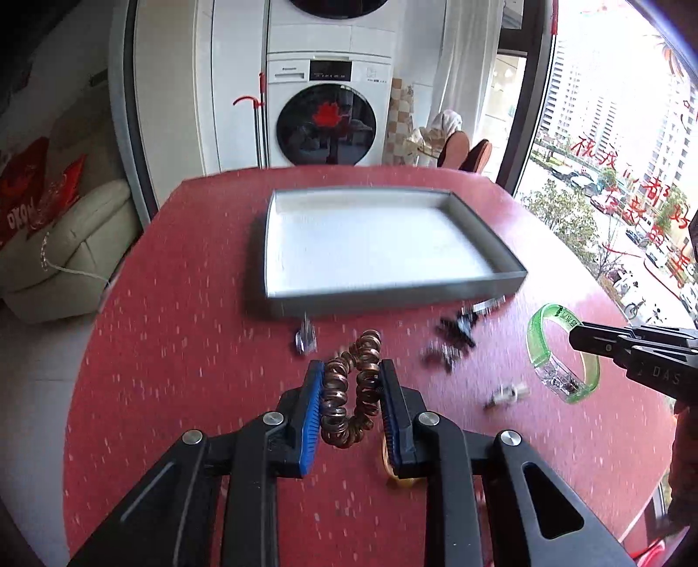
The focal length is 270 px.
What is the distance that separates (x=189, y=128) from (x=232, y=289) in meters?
0.932

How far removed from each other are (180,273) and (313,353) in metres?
0.206

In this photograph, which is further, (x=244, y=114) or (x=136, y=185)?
(x=244, y=114)

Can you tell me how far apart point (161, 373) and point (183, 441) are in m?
0.193

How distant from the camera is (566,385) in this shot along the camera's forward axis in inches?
4.71

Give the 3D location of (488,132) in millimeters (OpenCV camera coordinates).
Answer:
(829, -1004, 1257)

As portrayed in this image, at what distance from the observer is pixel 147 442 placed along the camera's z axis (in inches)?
6.00

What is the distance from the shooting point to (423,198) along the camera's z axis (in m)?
0.411

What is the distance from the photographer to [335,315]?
10.11 inches

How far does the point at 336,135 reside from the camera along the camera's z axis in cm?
116.8

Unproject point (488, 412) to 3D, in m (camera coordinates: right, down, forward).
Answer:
(0.120, 0.100, 0.198)

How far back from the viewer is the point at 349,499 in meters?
0.150

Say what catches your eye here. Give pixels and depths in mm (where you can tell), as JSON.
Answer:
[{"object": "red table", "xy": [174, 349], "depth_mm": 220}, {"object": "coiled copper hair tie", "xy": [351, 387]}, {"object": "grey tray", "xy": [392, 297], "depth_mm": 252}]

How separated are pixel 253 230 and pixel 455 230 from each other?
0.988 ft

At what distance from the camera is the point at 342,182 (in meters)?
0.482

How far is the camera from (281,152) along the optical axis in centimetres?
118.4

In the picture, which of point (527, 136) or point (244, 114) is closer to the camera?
point (527, 136)

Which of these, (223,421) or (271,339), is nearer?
(223,421)
